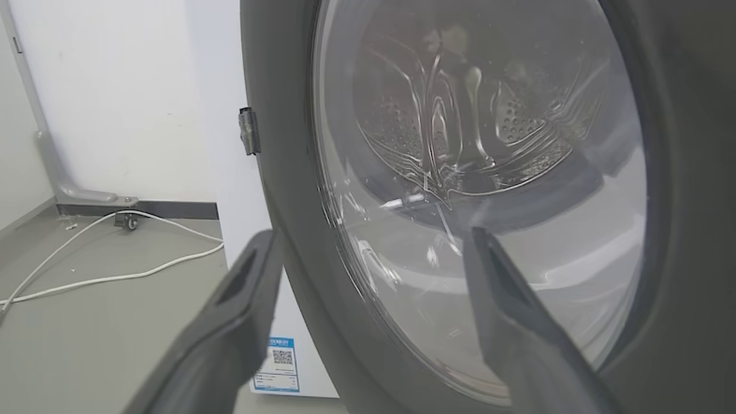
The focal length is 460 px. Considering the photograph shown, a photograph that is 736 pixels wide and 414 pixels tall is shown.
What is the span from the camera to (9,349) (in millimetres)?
832

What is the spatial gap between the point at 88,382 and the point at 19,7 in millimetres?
856

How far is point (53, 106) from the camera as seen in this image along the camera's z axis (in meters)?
1.13

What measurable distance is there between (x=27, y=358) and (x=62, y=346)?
5.6cm

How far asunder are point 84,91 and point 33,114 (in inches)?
6.03

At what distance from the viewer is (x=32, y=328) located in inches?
34.65

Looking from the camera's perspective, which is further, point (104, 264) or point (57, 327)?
point (104, 264)

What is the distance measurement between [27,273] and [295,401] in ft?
2.48

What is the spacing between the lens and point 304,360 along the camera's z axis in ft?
2.10

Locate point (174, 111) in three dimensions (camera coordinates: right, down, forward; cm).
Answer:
(-46.8, -23.0, 111.6)

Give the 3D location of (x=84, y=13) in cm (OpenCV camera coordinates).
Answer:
(-63.4, -43.3, 102.6)

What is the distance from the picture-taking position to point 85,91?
3.643ft

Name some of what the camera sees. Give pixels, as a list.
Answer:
- round window (478, 125)

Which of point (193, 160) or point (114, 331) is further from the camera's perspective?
point (193, 160)

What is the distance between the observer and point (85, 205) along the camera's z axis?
1.22 m

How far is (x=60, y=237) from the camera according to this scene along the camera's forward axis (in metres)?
1.18

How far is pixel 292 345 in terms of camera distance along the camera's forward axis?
630 millimetres
